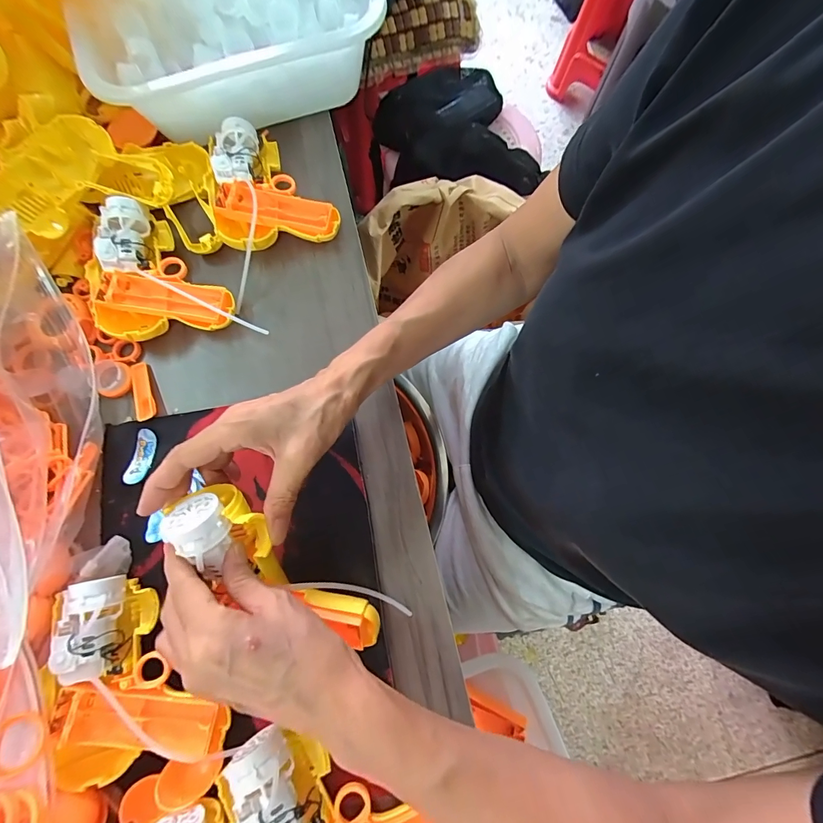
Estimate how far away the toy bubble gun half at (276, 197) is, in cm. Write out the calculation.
Endpoints: (222, 123), (337, 234)
Real size ≈ 16.9 cm
Apparent size = √((337 - 222)² + (234 - 123)²) = 160 px
Focal length ≈ 390 px
Depth = focal length · real size / apparent size = 390 · 16.9 / 160 = 41.2 cm
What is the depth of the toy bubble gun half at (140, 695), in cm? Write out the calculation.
Endpoints: (126, 580), (125, 770)
Real size ≈ 14.3 cm
Apparent size = √((126 - 125)² + (770 - 580)²) = 190 px
Depth = focal length · real size / apparent size = 390 · 14.3 / 190 = 29.4 cm
